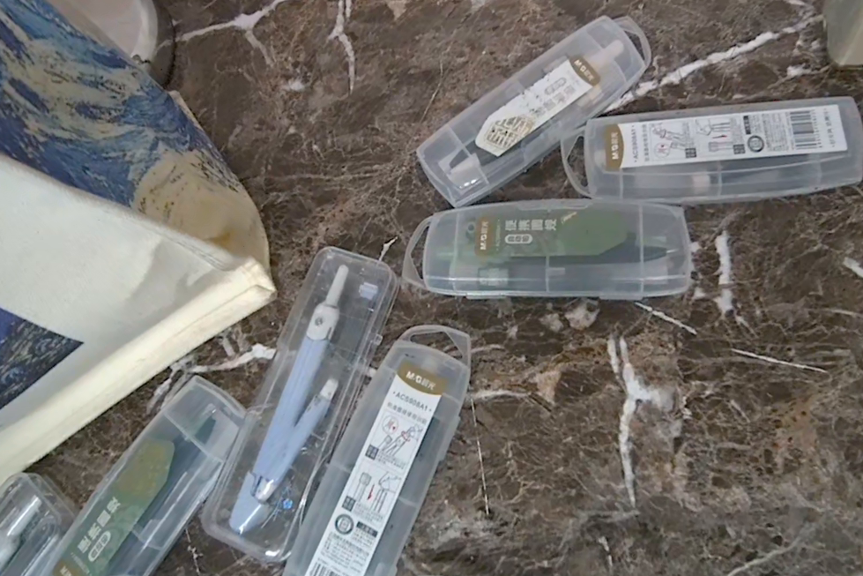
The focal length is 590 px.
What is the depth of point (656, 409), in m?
0.268
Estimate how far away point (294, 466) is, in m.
0.275
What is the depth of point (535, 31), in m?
0.350
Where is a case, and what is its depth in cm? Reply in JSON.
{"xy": [586, 71], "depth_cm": 31.2}
